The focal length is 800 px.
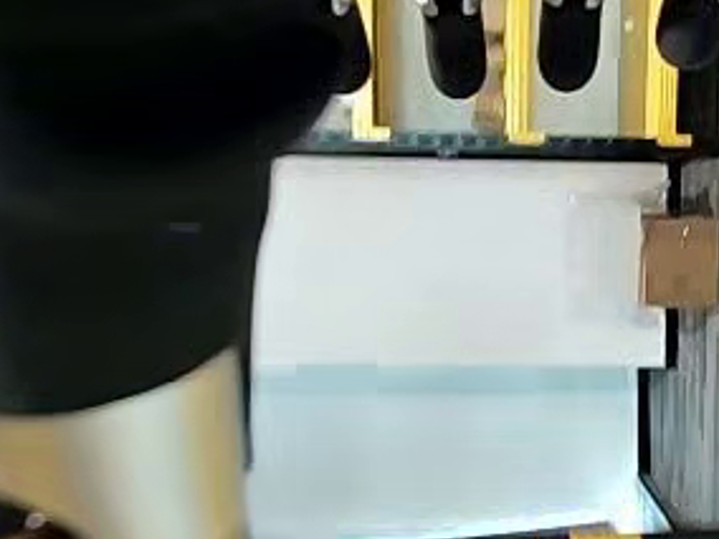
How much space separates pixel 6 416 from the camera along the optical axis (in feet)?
0.225

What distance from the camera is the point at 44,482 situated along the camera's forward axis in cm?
7.3

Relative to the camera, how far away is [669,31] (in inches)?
6.18

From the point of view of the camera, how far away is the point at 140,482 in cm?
7.4

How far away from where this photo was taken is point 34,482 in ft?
0.240

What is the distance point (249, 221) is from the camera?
68 mm

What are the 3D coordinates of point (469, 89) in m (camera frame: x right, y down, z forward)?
(0.027, -0.044, 0.193)

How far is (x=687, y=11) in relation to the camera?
147 mm

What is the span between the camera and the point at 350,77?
0.469 feet

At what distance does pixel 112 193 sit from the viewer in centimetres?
5.7

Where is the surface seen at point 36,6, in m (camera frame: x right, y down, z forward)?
(-0.019, -0.016, 0.051)
